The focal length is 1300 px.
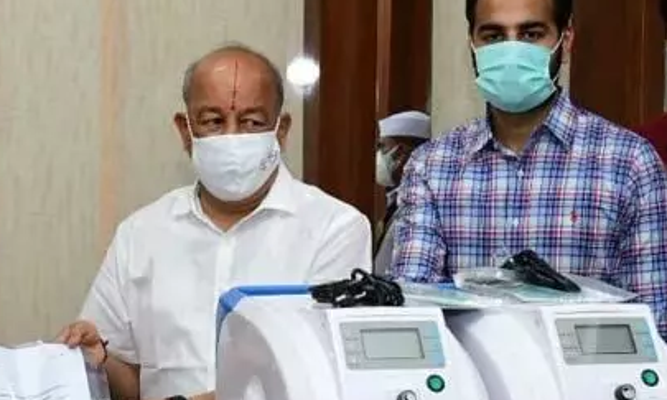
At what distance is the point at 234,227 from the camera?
2707mm

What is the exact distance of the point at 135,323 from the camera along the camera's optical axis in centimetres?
272

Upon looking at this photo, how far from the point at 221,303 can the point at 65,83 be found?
1.54 metres

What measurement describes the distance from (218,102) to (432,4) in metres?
1.50

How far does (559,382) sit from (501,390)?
70mm

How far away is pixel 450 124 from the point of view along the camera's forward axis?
13.2 ft

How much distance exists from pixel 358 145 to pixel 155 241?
3.27 feet

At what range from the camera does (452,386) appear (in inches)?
61.0

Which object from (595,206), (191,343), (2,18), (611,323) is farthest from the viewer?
(2,18)

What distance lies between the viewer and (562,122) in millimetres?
2298

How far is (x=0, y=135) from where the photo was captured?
10.4ft

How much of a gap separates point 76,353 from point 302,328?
583mm

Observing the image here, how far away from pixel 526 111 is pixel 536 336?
0.76 meters

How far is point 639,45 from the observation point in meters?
3.63

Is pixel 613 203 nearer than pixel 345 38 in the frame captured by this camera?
Yes

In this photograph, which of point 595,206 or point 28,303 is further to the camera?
point 28,303

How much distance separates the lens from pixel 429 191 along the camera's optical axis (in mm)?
2363

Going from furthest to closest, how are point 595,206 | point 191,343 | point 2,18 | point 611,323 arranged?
point 2,18, point 191,343, point 595,206, point 611,323

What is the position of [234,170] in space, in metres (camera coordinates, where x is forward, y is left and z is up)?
(2.62, 0.20, 0.06)

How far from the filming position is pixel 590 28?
3.82m

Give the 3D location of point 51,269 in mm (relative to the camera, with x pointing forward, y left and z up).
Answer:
(3241, 710, -173)

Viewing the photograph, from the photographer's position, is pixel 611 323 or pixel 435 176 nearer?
pixel 611 323

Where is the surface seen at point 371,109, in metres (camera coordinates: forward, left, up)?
(3.60, -0.10, 0.25)
